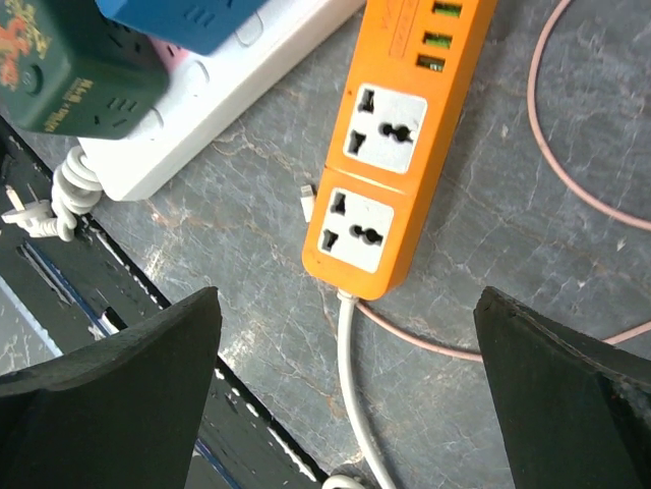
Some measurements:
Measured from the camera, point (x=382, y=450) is 0.259 m away.
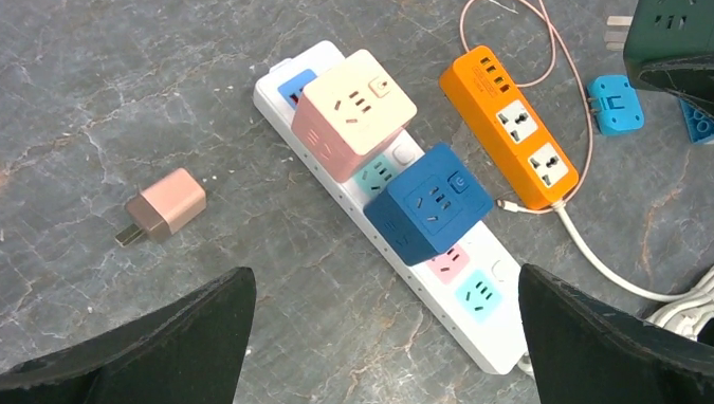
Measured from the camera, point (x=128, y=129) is 0.350 m away.
